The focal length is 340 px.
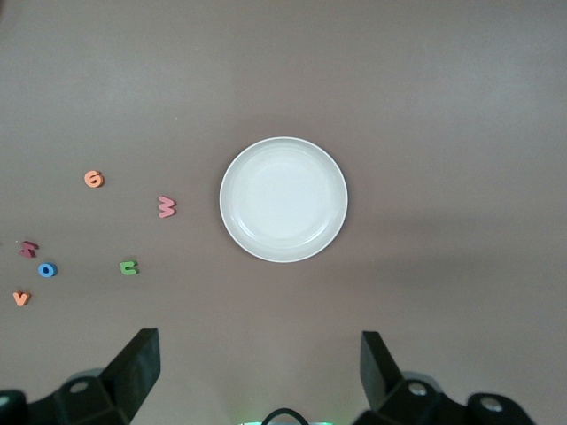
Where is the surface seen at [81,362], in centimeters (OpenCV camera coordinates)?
(-37.4, 27.2, 62.1)

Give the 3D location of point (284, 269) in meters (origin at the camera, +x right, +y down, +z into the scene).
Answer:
(-0.001, 0.095, 0.583)

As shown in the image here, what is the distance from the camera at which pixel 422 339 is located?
613 mm

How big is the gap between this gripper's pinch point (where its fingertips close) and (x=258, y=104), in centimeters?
42.9

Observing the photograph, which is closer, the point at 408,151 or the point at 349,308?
the point at 408,151

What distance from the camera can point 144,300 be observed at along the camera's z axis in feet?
1.95

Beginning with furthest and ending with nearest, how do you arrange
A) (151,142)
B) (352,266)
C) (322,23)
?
1. (352,266)
2. (151,142)
3. (322,23)

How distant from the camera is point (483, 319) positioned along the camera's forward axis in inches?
23.81

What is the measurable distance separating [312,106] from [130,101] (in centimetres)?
27.9

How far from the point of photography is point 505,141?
0.54m

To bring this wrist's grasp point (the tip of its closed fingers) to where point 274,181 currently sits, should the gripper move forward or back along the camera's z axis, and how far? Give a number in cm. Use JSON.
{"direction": "forward", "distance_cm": 38.3}

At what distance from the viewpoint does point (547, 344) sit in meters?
0.61

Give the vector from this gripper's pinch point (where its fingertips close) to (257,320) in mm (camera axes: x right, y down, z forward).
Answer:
(-39, 128, 440)

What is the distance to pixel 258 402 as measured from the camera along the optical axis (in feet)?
2.10

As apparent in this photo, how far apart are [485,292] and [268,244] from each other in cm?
38.8

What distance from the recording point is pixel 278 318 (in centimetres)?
60.3

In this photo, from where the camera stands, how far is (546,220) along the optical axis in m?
0.57

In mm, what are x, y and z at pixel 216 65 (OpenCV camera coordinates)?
(-104, -223, 514)

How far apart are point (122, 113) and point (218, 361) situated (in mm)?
454

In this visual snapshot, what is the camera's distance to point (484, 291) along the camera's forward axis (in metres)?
0.59

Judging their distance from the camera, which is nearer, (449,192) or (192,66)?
(192,66)

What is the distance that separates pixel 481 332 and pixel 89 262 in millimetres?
699

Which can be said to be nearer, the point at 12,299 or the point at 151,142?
the point at 151,142

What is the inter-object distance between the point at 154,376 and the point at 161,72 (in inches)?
19.09

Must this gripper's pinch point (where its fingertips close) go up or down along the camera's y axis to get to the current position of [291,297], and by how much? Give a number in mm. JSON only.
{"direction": "down", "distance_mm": 86}

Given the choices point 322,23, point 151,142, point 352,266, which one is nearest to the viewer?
point 322,23

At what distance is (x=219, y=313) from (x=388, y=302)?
11.68 inches
